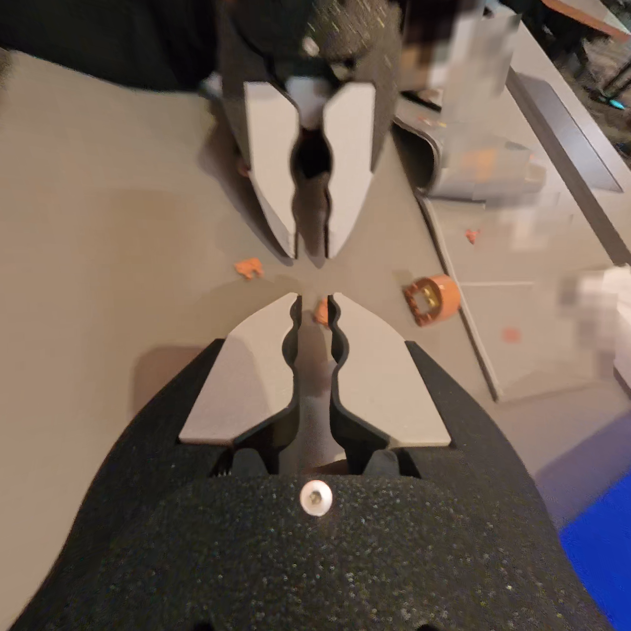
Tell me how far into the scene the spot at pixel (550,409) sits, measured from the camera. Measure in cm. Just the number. 20.2
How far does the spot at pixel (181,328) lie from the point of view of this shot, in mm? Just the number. 154
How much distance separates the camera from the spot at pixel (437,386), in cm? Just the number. 7.8
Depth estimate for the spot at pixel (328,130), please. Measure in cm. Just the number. 14.5
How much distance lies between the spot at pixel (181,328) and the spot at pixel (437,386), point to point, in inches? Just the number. 5.4
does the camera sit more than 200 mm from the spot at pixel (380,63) no
